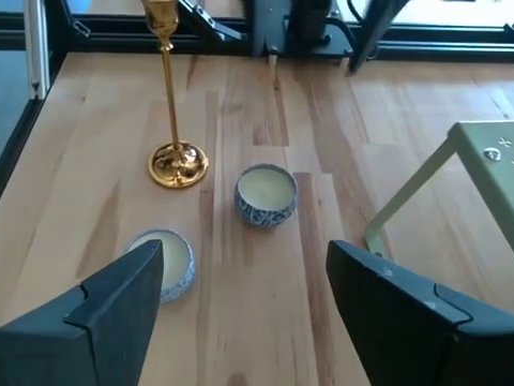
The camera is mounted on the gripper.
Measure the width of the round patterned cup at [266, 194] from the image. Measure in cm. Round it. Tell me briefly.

The width of the round patterned cup at [266, 194] is 6cm.

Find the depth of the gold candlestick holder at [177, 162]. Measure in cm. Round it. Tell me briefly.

The camera is separated from the gold candlestick holder at [177, 162] by 38cm.

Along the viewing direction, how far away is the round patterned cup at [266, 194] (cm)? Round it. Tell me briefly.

The range from the camera to the round patterned cup at [266, 194] is 34cm.

